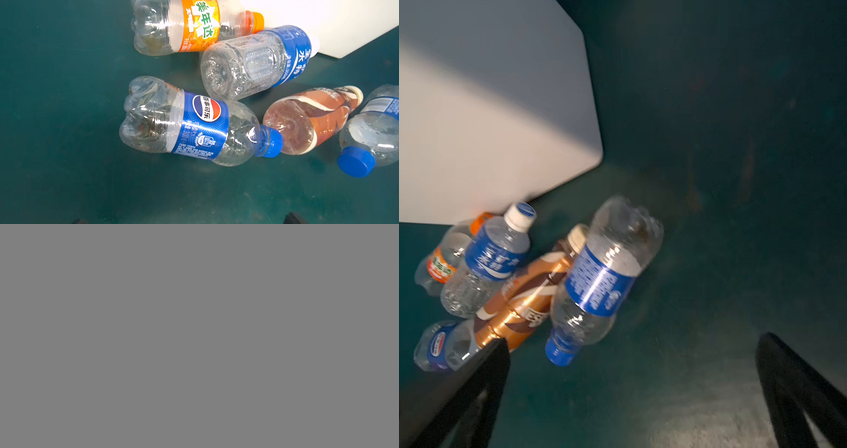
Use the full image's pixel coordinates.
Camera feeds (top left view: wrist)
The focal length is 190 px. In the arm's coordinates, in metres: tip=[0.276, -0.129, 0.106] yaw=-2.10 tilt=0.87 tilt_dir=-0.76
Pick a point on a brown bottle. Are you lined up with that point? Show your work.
Brown bottle: at (310, 119)
Going straight down, the gripper lands at: (154, 205)
Error right in the picture ≈ 0.135 m
Error up in the picture ≈ 0.070 m
Picture right, in the arm's axes = (cos(yaw), sin(yaw)) = (cos(-2.10), sin(-2.10)) = (-0.505, -0.863)
Picture up, in the arm's axes = (-sin(yaw), cos(yaw)) = (0.863, -0.505)
Move = error right × picture right + error up × picture up = 0.135 × (-0.505, -0.863) + 0.070 × (0.863, -0.505) = (-0.008, -0.152) m
Goal = tip + move = (0.276, -0.129) + (-0.008, -0.152) = (0.268, -0.281) m
Length of the move = √((-0.008)² + (-0.152)²) = 0.152 m
Lined up (within 0.02 m)? 0.152 ≥ 0.02, so no
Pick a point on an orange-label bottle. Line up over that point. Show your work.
Orange-label bottle: at (179, 22)
Going straight down, the gripper lands at: (154, 205)
Error right in the picture ≈ 0.008 m
Error up in the picture ≈ 0.152 m
Picture right, in the arm's axes = (cos(yaw), sin(yaw)) = (cos(-2.10), sin(-2.10)) = (-0.505, -0.863)
Picture up, in the arm's axes = (-sin(yaw), cos(yaw)) = (0.863, -0.505)
Move = error right × picture right + error up × picture up = 0.008 × (-0.505, -0.863) + 0.152 × (0.863, -0.505) = (0.127, -0.084) m
Goal = tip + move = (0.276, -0.129) + (0.127, -0.084) = (0.403, -0.213) m
Length of the move = √(0.127² + (-0.084)²) = 0.152 m
Lined up already (within 0.02 m)? 0.152 ≥ 0.02, so no
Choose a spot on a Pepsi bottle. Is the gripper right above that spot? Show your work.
Pepsi bottle: at (194, 122)
Going straight down, the gripper lands at: (154, 205)
Error right in the picture ≈ 0.021 m
Error up in the picture ≈ 0.059 m
Picture right, in the arm's axes = (cos(yaw), sin(yaw)) = (cos(-2.10), sin(-2.10)) = (-0.505, -0.863)
Picture up, in the arm's axes = (-sin(yaw), cos(yaw)) = (0.863, -0.505)
Move = error right × picture right + error up × picture up = 0.021 × (-0.505, -0.863) + 0.059 × (0.863, -0.505) = (0.040, -0.048) m
Goal = tip + move = (0.276, -0.129) + (0.040, -0.048) = (0.316, -0.177) m
Length of the move = √(0.040² + (-0.048)²) = 0.062 m
Lined up (within 0.02 m)? 0.062 ≥ 0.02, so no
